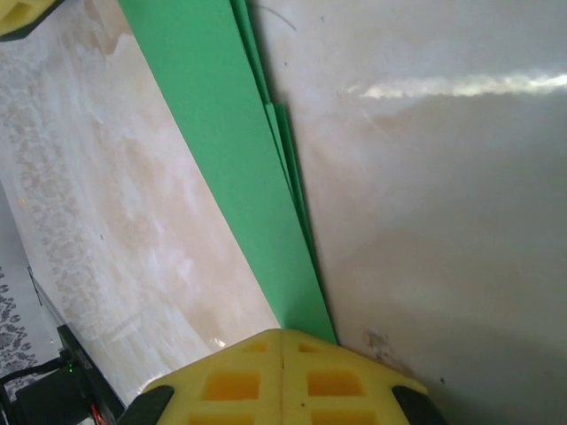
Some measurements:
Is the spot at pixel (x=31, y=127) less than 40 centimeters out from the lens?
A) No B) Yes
B) Yes
